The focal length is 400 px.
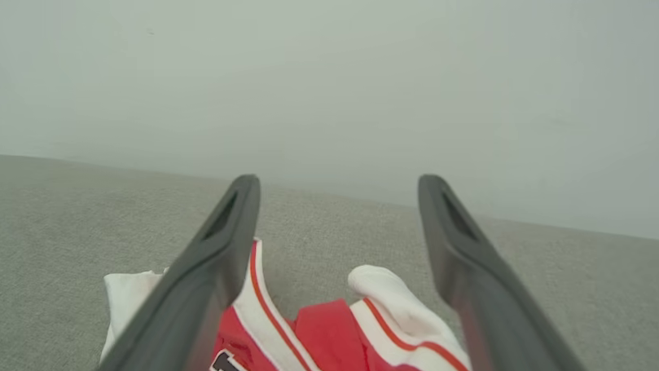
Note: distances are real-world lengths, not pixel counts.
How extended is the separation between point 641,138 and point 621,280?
1.009ft

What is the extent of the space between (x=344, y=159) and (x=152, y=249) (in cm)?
37.1

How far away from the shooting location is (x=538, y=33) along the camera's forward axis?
52.1 cm

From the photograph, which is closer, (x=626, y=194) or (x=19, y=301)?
(x=19, y=301)

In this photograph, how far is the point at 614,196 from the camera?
585 millimetres

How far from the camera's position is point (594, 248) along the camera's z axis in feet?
1.312

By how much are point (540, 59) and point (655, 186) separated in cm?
25.9

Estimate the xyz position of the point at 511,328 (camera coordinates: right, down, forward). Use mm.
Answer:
(30, 24, 66)

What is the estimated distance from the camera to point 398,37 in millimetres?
564

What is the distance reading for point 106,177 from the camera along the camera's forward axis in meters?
0.518

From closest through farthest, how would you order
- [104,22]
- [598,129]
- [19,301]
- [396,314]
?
[396,314] → [19,301] → [598,129] → [104,22]

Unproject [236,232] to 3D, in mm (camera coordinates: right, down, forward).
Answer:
(-20, 10, 88)

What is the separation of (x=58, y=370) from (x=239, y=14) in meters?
0.524

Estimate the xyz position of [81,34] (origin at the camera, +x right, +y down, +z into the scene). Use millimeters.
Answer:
(-443, -269, 686)

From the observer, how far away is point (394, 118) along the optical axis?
0.616 m

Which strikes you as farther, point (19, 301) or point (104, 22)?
point (104, 22)

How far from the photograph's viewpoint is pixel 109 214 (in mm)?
418

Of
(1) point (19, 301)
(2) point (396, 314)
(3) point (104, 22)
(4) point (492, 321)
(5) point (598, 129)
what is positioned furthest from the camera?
(3) point (104, 22)

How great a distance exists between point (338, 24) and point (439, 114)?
204 mm

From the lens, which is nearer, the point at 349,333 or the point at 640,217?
the point at 349,333

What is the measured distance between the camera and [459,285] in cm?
7.9

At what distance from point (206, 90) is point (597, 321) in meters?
0.620

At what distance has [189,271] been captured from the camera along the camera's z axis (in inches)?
3.09
